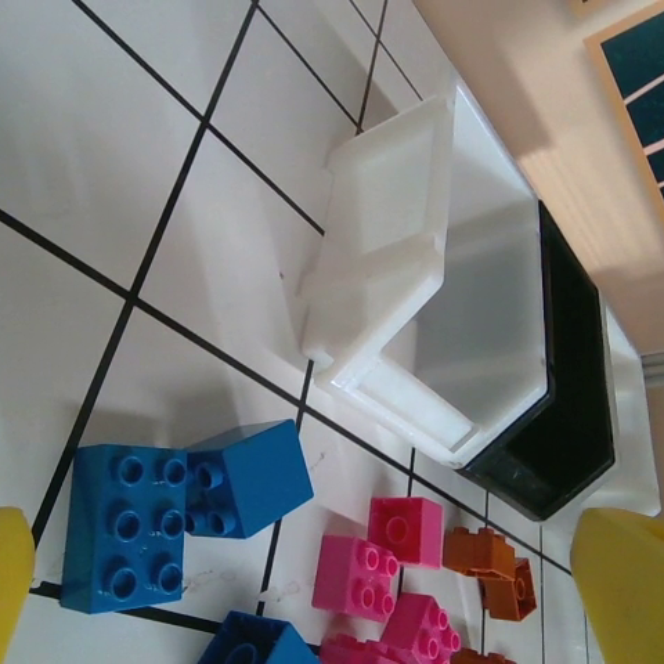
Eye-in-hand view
1. Flicking between left and right images of a stereo camera here, which would appear to jump less: the blue lego at pixel (123, 552) or the pink brick at pixel (357, 570)?
the pink brick
2. If depth keying removed only the more distant of the blue lego at pixel (123, 552) and the pink brick at pixel (357, 570), would the pink brick at pixel (357, 570) stay in the picture?
no
3. Is the statement 'the blue lego at pixel (123, 552) is to the left of the gripper, as the camera sees it' true or false?
true
4. Suppose the blue lego at pixel (123, 552) stays put and the blue brick at pixel (249, 639) is blown toward it. Would the blue brick at pixel (249, 639) drift to the right in the photo?
no
